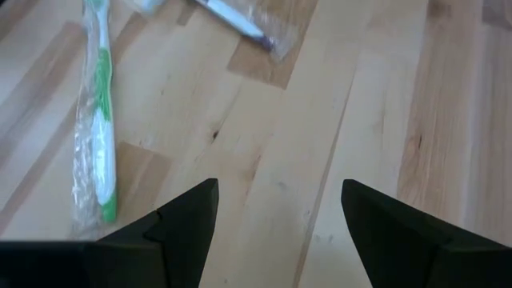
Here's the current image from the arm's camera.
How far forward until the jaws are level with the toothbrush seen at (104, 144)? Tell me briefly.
The toothbrush seen at (104, 144): 5.3 centimeters.
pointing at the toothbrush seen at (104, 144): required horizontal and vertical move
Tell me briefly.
That's 10.3 centimeters left and 0.0 centimeters up.
